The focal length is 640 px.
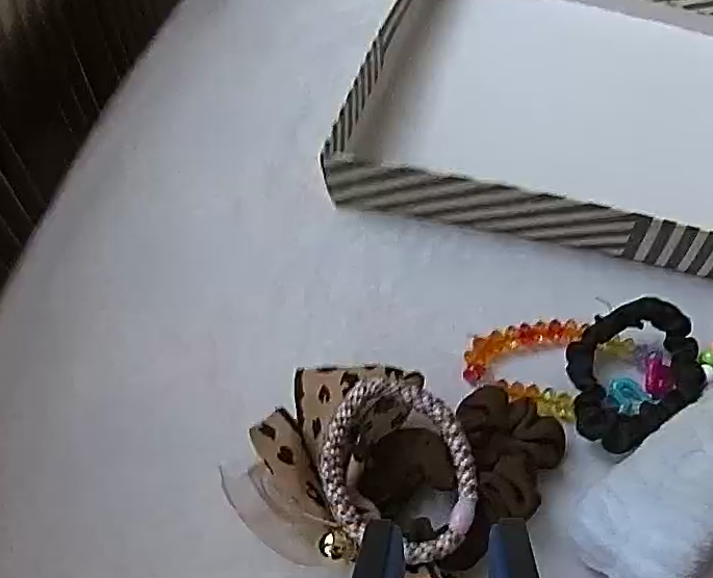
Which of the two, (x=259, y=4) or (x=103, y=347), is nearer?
(x=103, y=347)

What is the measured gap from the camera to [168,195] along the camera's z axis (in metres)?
0.333

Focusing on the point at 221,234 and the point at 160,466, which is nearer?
the point at 160,466

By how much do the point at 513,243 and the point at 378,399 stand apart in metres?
0.118

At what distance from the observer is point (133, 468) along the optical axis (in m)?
0.244

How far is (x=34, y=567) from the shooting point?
0.221m

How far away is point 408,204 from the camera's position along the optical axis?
301 millimetres

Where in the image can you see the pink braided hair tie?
[390,468]

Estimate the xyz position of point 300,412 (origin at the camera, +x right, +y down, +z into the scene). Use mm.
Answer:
(-21, 44, 227)

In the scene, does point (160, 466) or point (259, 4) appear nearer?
point (160, 466)

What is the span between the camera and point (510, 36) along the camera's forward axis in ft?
1.286

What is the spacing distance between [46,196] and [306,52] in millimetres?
246

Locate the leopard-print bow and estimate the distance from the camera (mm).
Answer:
(302,457), 211 mm

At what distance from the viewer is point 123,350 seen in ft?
0.911

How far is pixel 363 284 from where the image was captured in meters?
0.286

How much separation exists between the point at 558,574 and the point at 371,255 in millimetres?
162

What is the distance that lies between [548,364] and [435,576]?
10.5 cm

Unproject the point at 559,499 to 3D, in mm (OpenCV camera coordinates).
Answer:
(75, 78, 220)

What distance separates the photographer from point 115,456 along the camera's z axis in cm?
24.7
